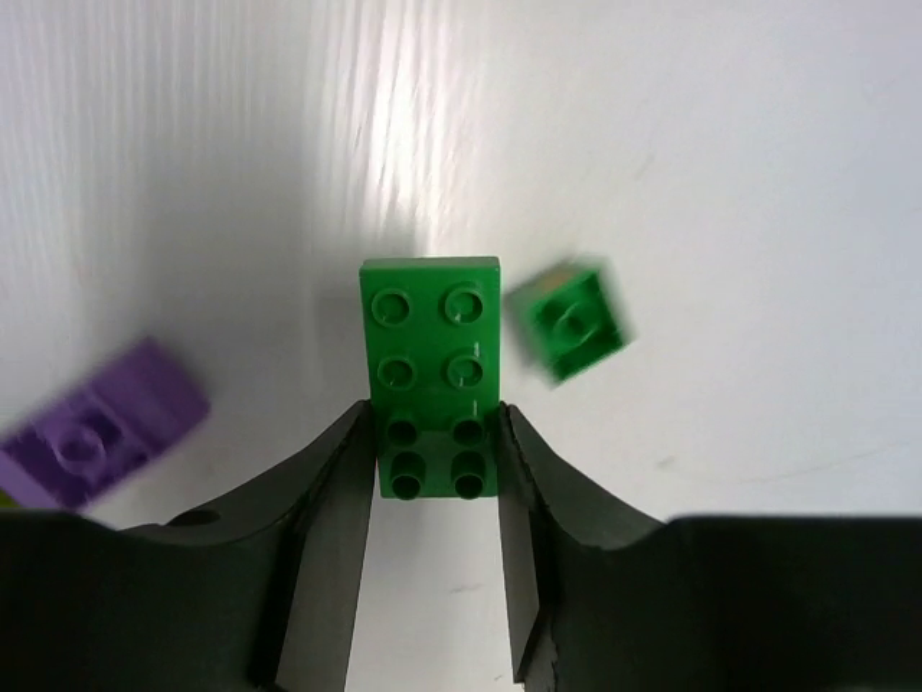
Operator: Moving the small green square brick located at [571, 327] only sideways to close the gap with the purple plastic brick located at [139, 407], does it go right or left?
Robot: Left
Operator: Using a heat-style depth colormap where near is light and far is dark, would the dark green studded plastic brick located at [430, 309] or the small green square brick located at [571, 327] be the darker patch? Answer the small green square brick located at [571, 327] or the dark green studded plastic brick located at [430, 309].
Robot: The small green square brick
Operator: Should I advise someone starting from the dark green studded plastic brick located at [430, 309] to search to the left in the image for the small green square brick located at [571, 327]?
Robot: No
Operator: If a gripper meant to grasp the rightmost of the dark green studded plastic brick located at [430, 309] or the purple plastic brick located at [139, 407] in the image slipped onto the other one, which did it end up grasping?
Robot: The purple plastic brick
